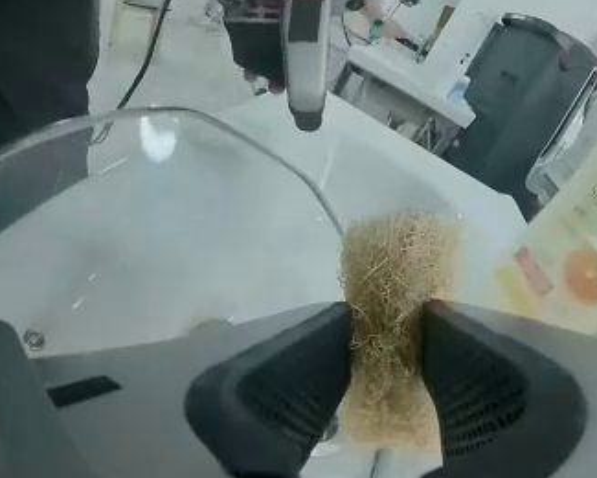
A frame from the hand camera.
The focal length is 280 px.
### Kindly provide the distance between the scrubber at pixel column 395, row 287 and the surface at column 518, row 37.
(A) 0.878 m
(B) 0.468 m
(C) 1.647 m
C

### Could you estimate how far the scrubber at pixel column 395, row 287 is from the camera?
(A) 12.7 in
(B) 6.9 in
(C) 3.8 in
C

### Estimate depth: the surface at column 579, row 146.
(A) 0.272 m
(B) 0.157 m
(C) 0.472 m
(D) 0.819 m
D

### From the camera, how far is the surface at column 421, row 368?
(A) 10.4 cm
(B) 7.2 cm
A

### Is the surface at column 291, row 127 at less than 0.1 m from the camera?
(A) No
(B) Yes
A

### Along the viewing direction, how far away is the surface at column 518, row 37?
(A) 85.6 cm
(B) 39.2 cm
A

